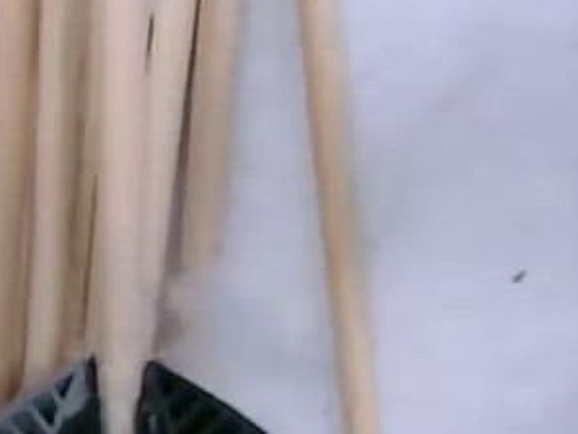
What's the range from the camera to the point at 276,92 (cm)? Roughly is fine.
It's roughly 13 cm from the lens.
Can you measure the point at 431,194 to the point at 156,61 (cm)? Roughly is fine.
About 5 cm.
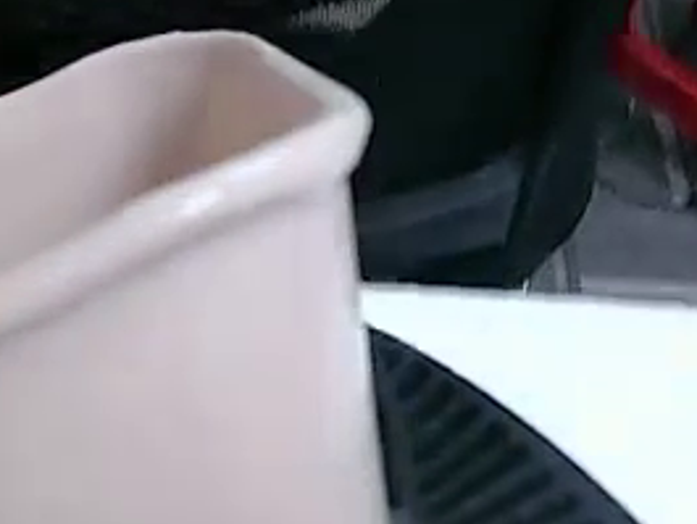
What's the range from the camera to the point at 695,383 (cm)? Roughly is fine.
It's roughly 31 cm from the lens.
Can you measure the point at 635,288 to the point at 519,372 (cm)? Roughly is fine.
About 96 cm.
